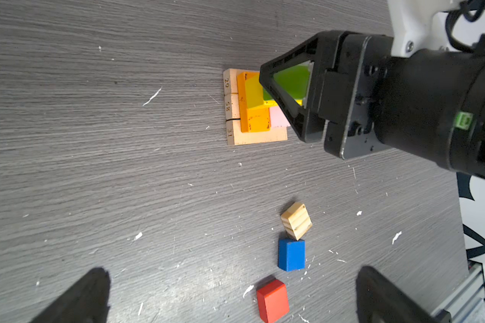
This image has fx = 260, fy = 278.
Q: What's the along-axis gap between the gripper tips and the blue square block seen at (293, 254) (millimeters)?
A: About 144 mm.
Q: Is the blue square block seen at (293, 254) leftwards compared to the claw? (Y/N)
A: N.
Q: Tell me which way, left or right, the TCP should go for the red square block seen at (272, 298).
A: Right.
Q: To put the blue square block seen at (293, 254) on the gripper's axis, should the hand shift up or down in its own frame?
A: Down.
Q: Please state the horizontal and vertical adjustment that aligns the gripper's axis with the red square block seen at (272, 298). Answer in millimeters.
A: 48 mm to the right, 180 mm down.
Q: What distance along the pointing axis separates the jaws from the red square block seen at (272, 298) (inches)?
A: About 4.3 in.
